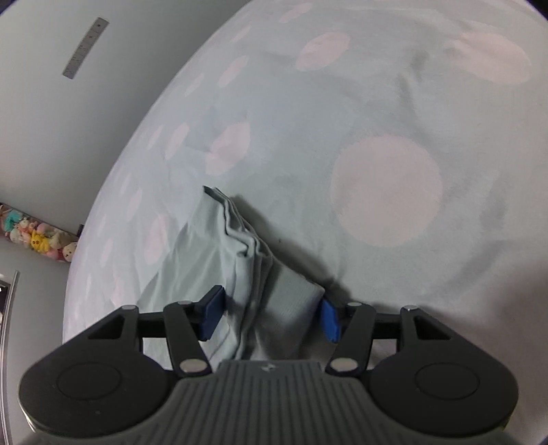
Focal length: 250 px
larger camera distance the spot at pixel (x=301, y=53) or the spot at pixel (x=245, y=28) - the spot at pixel (x=245, y=28)
depth reading for the spot at pixel (x=439, y=412) - 3.4 centimeters
the spot at pixel (x=350, y=212) z distance from camera - 15.3 centimeters
the spot at pixel (x=298, y=123) observed depth - 21.2 centimeters
3D distance between the spot at pixel (x=416, y=253) and the spot at pixel (x=301, y=53) - 26.7 centimeters
the spot at pixel (x=377, y=282) distance from viewpoint - 12.9 centimeters
the spot at pixel (x=416, y=253) distance from viewpoint - 11.9 centimeters
